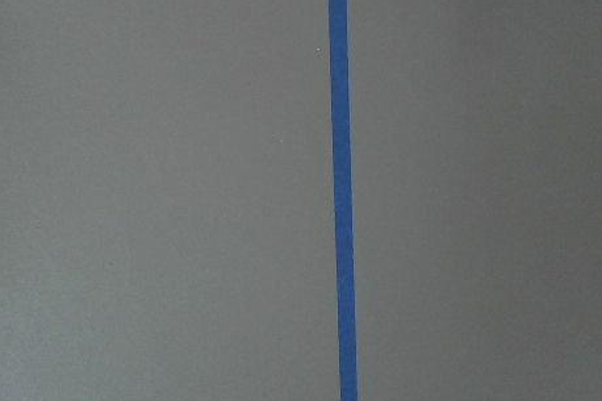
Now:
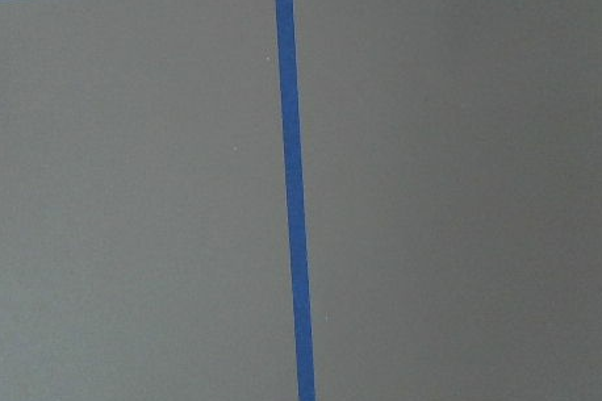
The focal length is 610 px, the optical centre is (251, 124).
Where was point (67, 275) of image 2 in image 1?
[107, 266]
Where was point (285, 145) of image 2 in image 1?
[334, 139]
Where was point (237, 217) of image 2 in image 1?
[282, 212]
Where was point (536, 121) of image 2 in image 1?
[599, 120]
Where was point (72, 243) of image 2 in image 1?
[113, 234]
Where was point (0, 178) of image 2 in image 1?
[41, 165]
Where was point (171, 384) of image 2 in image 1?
[210, 379]
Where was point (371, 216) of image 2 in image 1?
[421, 214]
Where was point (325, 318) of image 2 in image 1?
[370, 318]
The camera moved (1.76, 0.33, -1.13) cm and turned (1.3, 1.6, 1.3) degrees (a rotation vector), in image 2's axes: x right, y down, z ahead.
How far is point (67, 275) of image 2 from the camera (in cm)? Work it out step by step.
Same point in image 1: (107, 266)
Lens distortion: small
With the camera's turn undone = (107, 266) rotated by (-1.3, -1.6, -1.3) degrees = (91, 285)
Shift in x = 91 − 67 = 24 px
Pixels from centre = 91 − 251 = -160 px
Depth = (focal length × move right − pixels from centre × move ahead) / shift = (610 × 1.76 − (-160) × (-1.13)) / 24 = (1073.6 − 180.8) / 24 = 892.8 / 24 = 37.2 cm
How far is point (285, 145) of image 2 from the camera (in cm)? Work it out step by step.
Same point in image 1: (334, 139)
Lens distortion: small
With the camera's turn undone = (334, 139) rotated by (-1.3, -1.6, -1.3) degrees = (317, 151)
Shift in x = 317 − 285 = 32 px
Pixels from centre = 317 − 251 = 66 px
Depth = (focal length × move right − pixels from centre × move ahead) / shift = (610 × 1.76 − 66 × (-1.13)) / 32 = (1073.6 − (-74.58)) / 32 = 1148.18 / 32 = 35.9 cm
